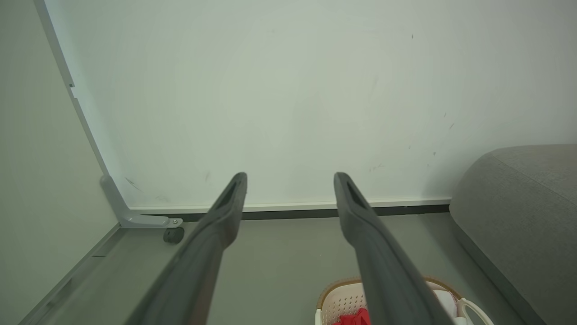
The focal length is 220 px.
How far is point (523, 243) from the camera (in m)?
0.432
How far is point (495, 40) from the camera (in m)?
0.538
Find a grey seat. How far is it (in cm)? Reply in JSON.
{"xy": [514, 203], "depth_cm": 45.9}
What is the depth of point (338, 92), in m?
0.595
